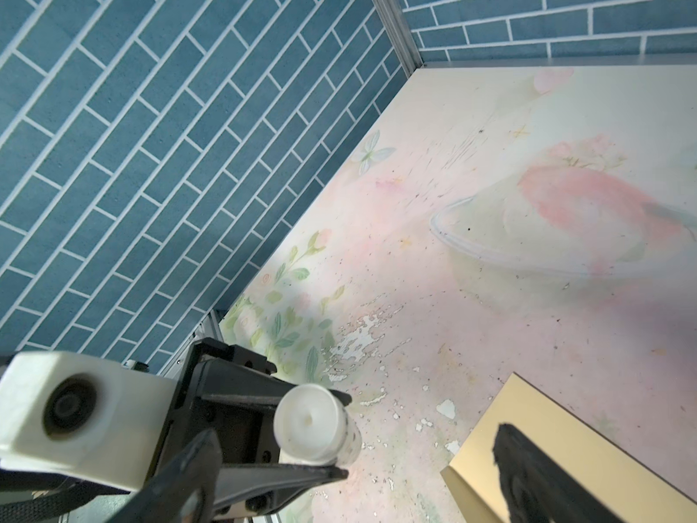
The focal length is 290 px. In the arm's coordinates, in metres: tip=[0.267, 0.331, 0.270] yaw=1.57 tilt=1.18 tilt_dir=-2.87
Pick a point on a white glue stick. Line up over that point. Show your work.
White glue stick: pixel (315, 429)
Where the gripper would land: (505, 480)
Offset right in the picture ≈ -0.017 m
Offset up in the picture ≈ 0.006 m
Picture right, in the arm's axes = (cos(yaw), sin(yaw)) = (cos(1.57), sin(1.57)) = (0.001, 1.000)
Picture up, in the arm's axes = (-sin(yaw), cos(yaw)) = (-1.000, 0.001)
Move = offset right * picture right + offset up * picture up = -0.017 * (0.001, 1.000) + 0.006 * (-1.000, 0.001) = (-0.006, -0.017) m
Target = tip + move = (0.267, 0.331) + (-0.006, -0.017) = (0.261, 0.314) m
Length of the move = sqrt((-0.006)^2 + (-0.017)^2) = 0.018 m
Lined up to begin with (within 0.02 m)? 0.018 < 0.02, so yes
